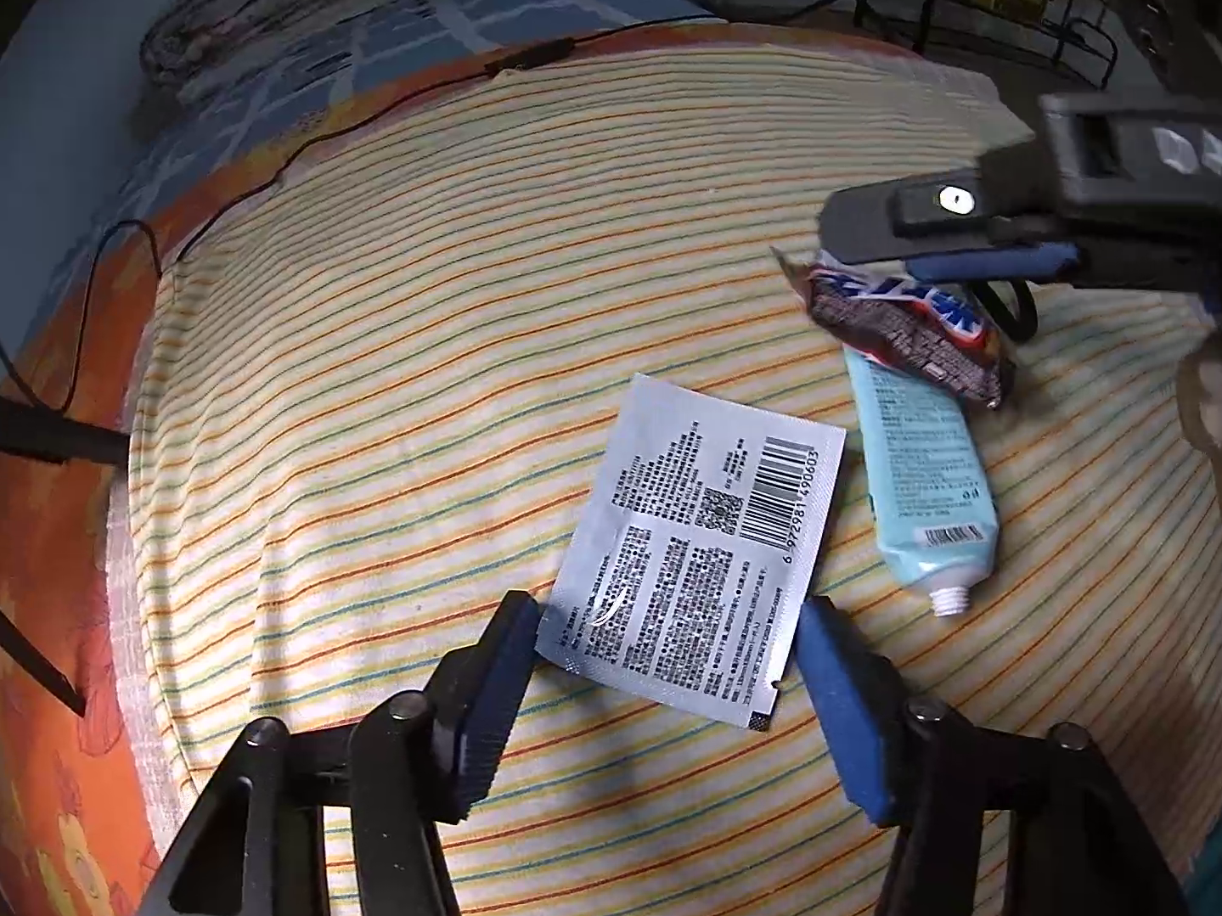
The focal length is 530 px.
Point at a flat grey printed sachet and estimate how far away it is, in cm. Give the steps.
Position in the image: (703, 547)
Opposite edges: (581, 517), (810, 584)
Size in the image = √((810 - 581)² + (584 - 517)²) = 239 px
True size ≈ 5.8 cm
Distance from the camera = focal length × true size / size in the image = 530 × 5.8 / 239 = 12.9 cm
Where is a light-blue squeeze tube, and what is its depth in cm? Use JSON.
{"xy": [923, 463], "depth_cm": 12.3}
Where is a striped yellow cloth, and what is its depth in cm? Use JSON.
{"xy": [448, 318], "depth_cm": 15.2}
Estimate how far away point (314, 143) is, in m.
0.228
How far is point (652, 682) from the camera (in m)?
0.112
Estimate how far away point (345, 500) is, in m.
0.126
